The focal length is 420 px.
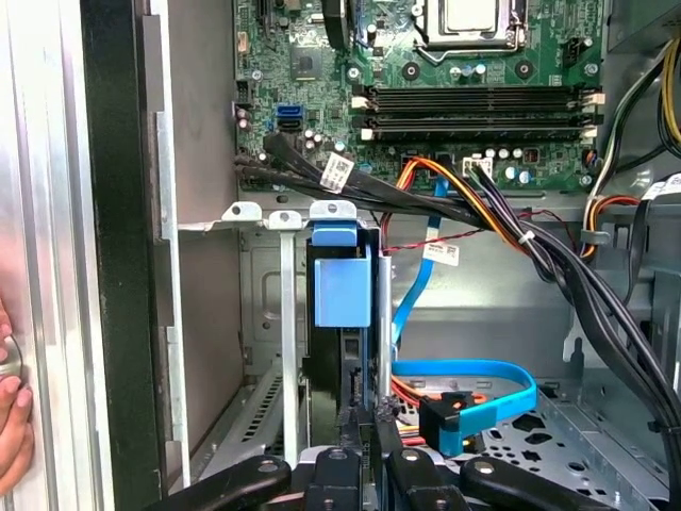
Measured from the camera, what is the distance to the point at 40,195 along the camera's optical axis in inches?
12.76

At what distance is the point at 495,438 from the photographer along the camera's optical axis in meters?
0.25

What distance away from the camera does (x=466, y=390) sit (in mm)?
312

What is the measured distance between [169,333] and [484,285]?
0.767ft

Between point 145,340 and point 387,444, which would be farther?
point 145,340

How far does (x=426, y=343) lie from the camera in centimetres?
32.1

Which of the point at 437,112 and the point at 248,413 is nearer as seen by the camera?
the point at 248,413

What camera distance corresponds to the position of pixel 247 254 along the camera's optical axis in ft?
1.04

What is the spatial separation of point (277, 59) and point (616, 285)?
10.02 inches

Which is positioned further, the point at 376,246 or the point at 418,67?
the point at 418,67

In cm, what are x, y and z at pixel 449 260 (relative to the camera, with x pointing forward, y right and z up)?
(25.5, 6.7, 0.1)

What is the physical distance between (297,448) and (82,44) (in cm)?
16.7

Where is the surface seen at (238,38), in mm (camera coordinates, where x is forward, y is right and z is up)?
(283, -68, 150)

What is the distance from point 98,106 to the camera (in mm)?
139

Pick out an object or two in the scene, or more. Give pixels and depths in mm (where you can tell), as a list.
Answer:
- disk (347,350): 167 mm
- blue data cable (514,404)

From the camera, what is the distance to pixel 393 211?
0.785ft

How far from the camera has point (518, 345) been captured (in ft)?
1.04

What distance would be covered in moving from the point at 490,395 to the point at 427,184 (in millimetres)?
160
